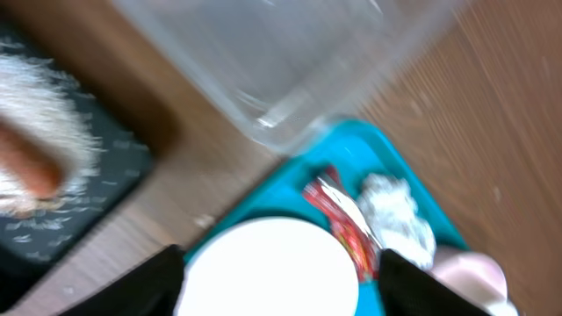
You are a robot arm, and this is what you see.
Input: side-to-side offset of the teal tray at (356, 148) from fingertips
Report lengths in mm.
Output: 78 to the right
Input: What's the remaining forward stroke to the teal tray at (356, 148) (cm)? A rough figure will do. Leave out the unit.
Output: 20
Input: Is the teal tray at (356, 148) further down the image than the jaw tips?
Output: no
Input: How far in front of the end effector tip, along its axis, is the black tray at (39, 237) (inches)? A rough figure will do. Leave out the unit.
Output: 5
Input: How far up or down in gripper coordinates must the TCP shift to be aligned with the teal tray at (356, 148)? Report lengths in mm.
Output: 50 down
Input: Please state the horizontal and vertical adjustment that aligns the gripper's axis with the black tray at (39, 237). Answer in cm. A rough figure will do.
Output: 22 to the left, 10 down
